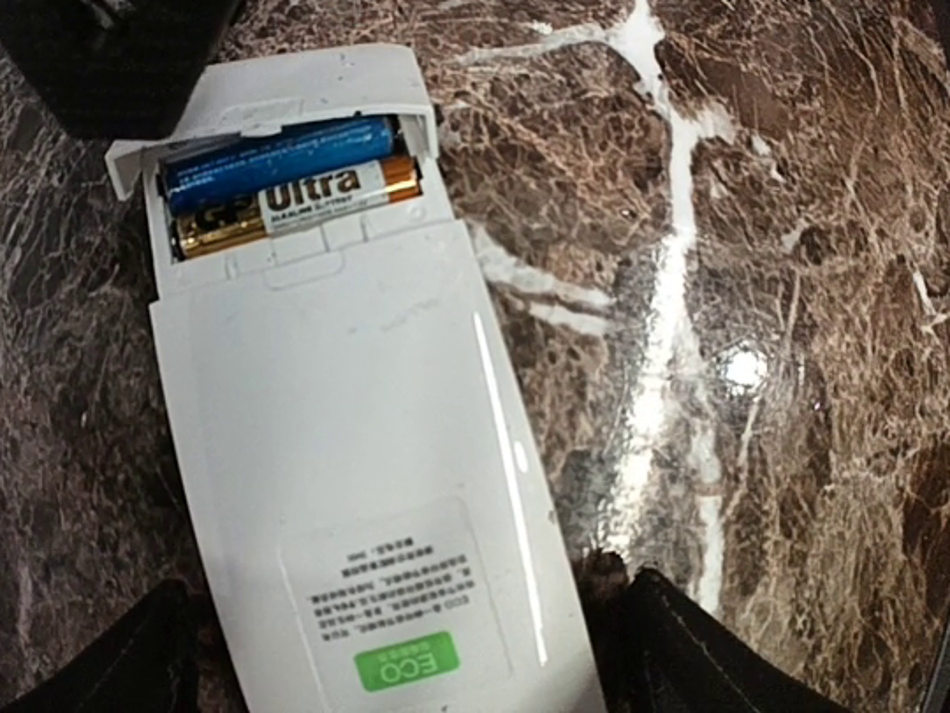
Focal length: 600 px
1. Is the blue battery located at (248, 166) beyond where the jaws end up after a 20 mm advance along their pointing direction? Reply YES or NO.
YES
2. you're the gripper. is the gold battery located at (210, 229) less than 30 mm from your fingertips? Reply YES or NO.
NO
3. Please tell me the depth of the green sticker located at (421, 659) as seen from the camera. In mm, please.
About 78 mm
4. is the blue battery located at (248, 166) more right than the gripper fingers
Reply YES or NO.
NO
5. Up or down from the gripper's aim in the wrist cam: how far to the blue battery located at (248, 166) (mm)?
66 mm up
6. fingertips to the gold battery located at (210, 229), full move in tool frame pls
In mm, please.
34 mm left, then 57 mm up, then 32 mm forward
